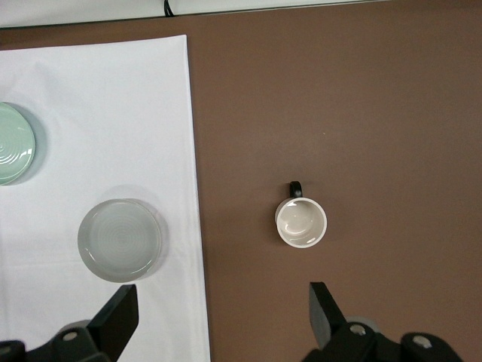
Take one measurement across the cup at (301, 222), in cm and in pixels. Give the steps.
True size ≈ 10.8 cm
Opposite edges: (282, 201), (318, 241)
Size in the image = √((318 - 282)² + (241 - 201)²) = 54 px
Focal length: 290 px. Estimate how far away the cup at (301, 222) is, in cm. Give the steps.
Distance from the camera = focal length × true size / size in the image = 290 × 10.8 / 54 = 58.0 cm
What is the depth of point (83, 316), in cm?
65.9
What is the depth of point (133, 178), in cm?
64.8
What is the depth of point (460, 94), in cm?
62.0
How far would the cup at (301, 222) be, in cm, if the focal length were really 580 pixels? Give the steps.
Distance from the camera = focal length × true size / size in the image = 580 × 10.8 / 54 = 116.0 cm
